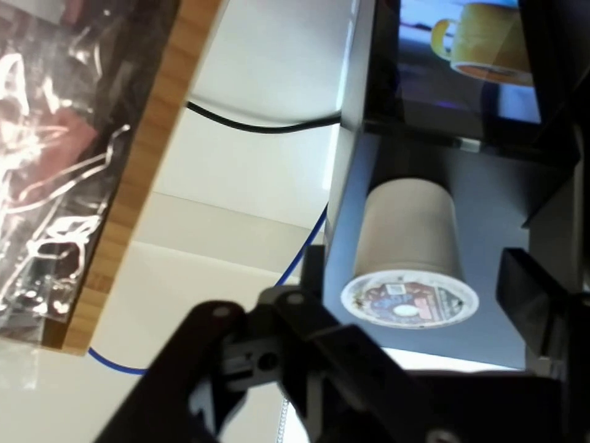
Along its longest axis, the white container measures 59 mm.
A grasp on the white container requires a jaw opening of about 40 mm.
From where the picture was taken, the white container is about 163 mm away.
